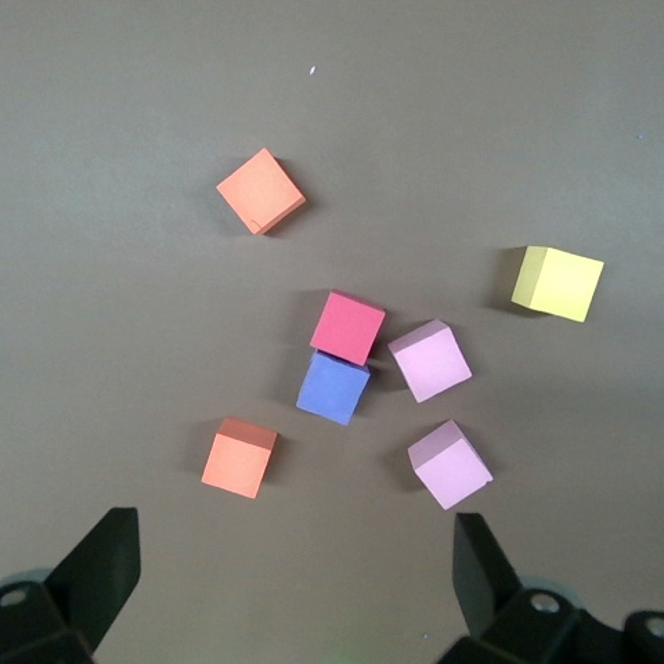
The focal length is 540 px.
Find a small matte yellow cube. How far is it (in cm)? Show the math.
Pixel: (558, 280)
Edges: (521, 273), (592, 292)
Apparent size = √((592 − 521)² + (292 − 273)²) = 73 px
Physical size ≈ 7.3 cm
Distance = focal length × physical size ÷ apparent size = 540 × 7.3 ÷ 73 = 54.0 cm
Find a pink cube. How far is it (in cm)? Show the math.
Pixel: (349, 324)
Edges: (337, 355), (359, 300)
Apparent size = √((359 − 337)² + (355 − 300)²) = 59 px
Physical size ≈ 6.1 cm
Distance = focal length × physical size ÷ apparent size = 540 × 6.1 ÷ 59 = 55.8 cm
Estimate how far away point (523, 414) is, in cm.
62.8
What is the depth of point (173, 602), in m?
0.676
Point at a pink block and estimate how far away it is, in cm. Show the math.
Pixel: (447, 464)
Edges: (427, 435), (468, 495)
Apparent size = √((468 − 427)² + (495 − 435)²) = 73 px
Physical size ≈ 7.9 cm
Distance = focal length × physical size ÷ apparent size = 540 × 7.9 ÷ 73 = 58.4 cm
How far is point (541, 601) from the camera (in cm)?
10.6
